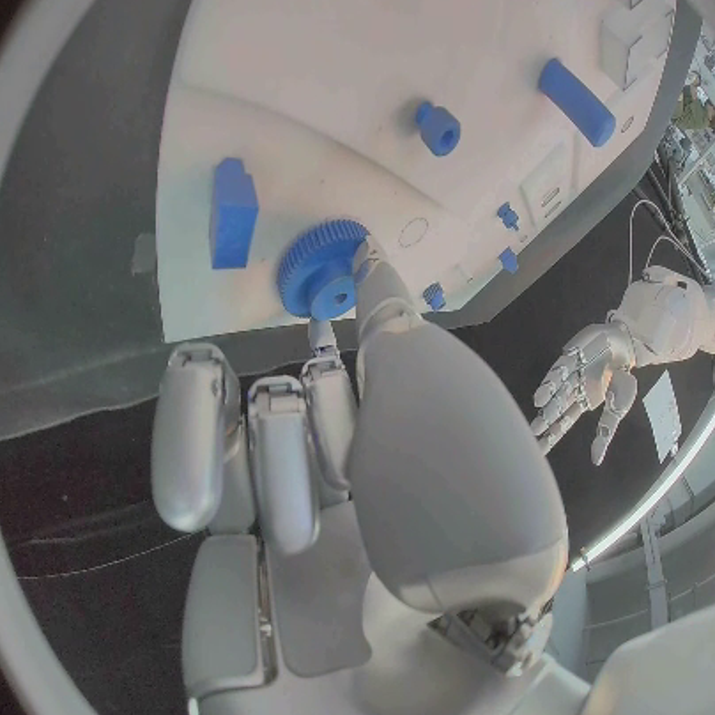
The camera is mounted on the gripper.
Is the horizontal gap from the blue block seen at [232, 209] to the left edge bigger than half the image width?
no
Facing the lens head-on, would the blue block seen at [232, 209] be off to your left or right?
right
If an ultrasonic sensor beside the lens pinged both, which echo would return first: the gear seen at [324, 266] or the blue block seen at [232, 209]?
the blue block
